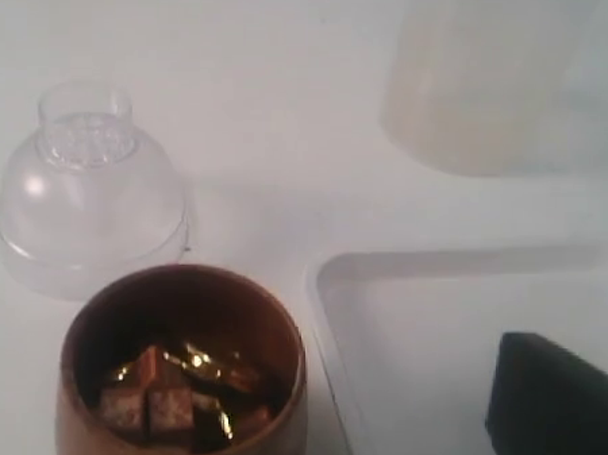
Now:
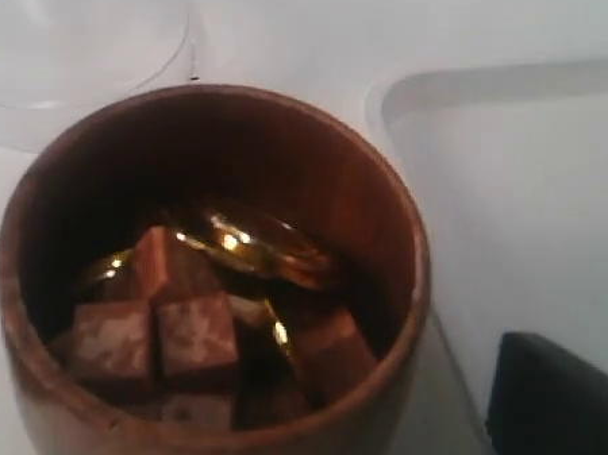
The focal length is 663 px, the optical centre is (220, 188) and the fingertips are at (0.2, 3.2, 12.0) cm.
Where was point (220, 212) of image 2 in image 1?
[193, 342]
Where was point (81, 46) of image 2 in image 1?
[107, 228]
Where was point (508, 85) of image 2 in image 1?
[415, 265]
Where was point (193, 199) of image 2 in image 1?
[177, 334]
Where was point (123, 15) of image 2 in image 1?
[138, 207]
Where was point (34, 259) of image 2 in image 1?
[79, 362]
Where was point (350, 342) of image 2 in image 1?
[263, 422]
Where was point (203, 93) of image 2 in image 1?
[185, 270]
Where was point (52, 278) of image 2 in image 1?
[86, 377]
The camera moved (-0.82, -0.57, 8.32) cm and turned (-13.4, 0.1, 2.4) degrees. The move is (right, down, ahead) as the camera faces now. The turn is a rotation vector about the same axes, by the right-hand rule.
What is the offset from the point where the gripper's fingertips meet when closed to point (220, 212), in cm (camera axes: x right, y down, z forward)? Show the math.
Same point in image 1: (193, 342)
Lens distortion: small
Without the rotation = (193, 342) rotated by (13.4, -0.1, -2.4) degrees = (196, 185)
Parallax in y = 185 - 212 = -27 px
Pixels from centre = 185 - 188 = -3 px
Depth = (focal length * move down - pixels from centre * move ahead) / parallax = (663 * (-0.57) - (-3) * 8.32) / (-27) = (-377.91 - (-24.96)) / (-27) = -352.95 / (-27) = 13.1 cm
Right of the camera = (x - centre x) * depth / focal length = (220 - 220) * 13.1 / 663 = 0.0 cm
Down from the camera = (y - centre y) * depth / focal length = (212 - 188) * 13.1 / 663 = 0.5 cm
Offset = (right, down, depth) - fingertips = (0.0, 0.5, 13.1) - (0.2, 3.2, 12.0) = (-0.2, -2.7, 1.1) cm
Would the fingertips close on that exact spot? no
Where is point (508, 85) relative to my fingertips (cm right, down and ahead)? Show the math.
Same point in image 1: (415, 265)
Lens distortion: small
Without the rotation = (415, 265) rotated by (13.4, -0.1, -2.4) degrees = (414, 101)
Parallax in x = 414 - 508 = -94 px
Pixels from centre = 414 - 220 = 194 px
Depth = (focal length * move right - pixels from centre * move ahead) / parallax = (663 * (-0.82) - 194 * 8.32) / (-94) = (-543.66 - 1614.08) / (-94) = -2157.74 / (-94) = 23.0 cm
Right of the camera = (x - centre x) * depth / focal length = (508 - 220) * 23.0 / 663 = 10.0 cm
Down from the camera = (y - centre y) * depth / focal length = (85 - 188) * 23.0 / 663 = -3.6 cm
Offset = (right, down, depth) - fingertips = (10.0, -3.6, 23.0) - (0.2, 3.2, 12.0) = (9.8, -6.8, 11.0) cm
Would the fingertips close on that exact spot? no
